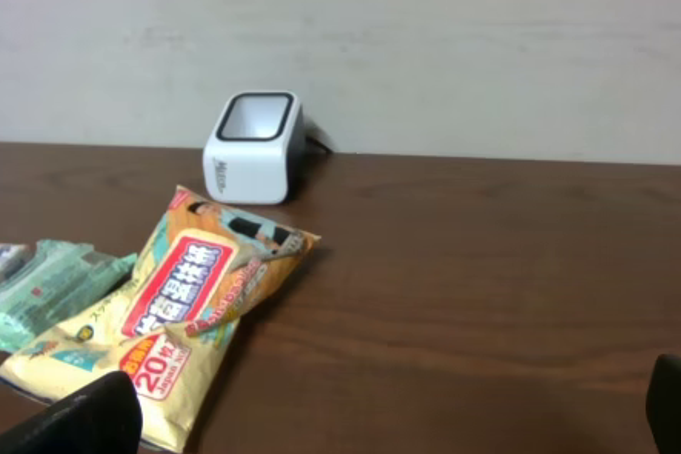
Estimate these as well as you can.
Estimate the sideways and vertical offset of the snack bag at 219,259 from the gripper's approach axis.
left by 4 in and down by 4 in
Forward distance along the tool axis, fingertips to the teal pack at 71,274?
about 10 in
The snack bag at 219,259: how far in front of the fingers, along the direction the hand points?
about 9 in
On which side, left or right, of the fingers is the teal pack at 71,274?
left
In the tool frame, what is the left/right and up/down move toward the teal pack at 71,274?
left by 9 in and down by 4 in
